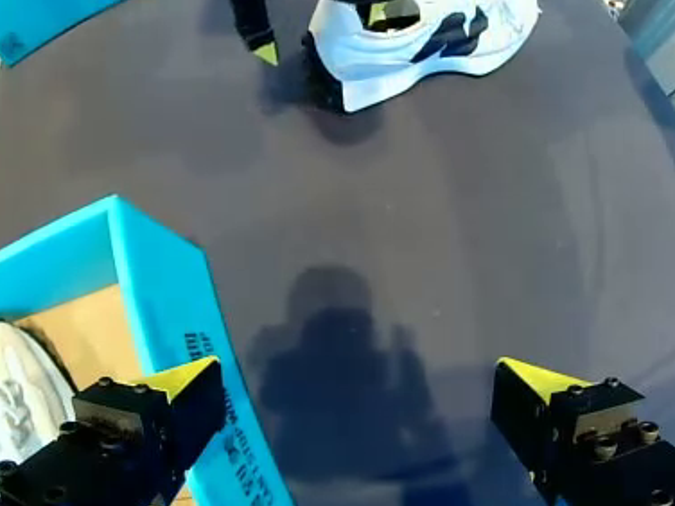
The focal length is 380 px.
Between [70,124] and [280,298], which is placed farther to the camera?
[70,124]

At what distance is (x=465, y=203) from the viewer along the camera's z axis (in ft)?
1.090

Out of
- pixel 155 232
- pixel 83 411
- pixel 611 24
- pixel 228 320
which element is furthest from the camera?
pixel 611 24

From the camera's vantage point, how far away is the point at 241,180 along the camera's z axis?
33.9 cm

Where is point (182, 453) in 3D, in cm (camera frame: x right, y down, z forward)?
(-4.0, 5.1, 8.1)

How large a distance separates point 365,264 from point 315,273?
43 mm

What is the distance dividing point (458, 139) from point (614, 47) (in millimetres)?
331

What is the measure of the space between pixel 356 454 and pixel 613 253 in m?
0.320

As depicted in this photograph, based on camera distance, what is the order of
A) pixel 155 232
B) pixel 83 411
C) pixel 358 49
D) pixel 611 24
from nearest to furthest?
1. pixel 83 411
2. pixel 155 232
3. pixel 358 49
4. pixel 611 24

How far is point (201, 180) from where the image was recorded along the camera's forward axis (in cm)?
33.9

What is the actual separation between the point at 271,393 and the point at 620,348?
341 mm

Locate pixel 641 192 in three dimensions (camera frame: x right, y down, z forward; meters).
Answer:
(0.353, -0.062, 0.333)

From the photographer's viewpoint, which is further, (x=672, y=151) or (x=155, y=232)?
(x=672, y=151)

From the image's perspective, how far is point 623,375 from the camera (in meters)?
0.295

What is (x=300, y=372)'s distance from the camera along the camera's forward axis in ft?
1.002

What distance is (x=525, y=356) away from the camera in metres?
0.304

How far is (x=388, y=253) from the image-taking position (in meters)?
0.324

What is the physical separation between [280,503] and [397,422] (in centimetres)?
11.9

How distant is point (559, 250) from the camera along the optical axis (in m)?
0.322

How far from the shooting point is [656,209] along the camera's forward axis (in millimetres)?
329

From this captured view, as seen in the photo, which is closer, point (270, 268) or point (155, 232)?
point (155, 232)

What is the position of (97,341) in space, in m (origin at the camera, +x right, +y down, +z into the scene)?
(-0.229, 0.089, 0.304)

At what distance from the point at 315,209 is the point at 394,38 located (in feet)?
0.536
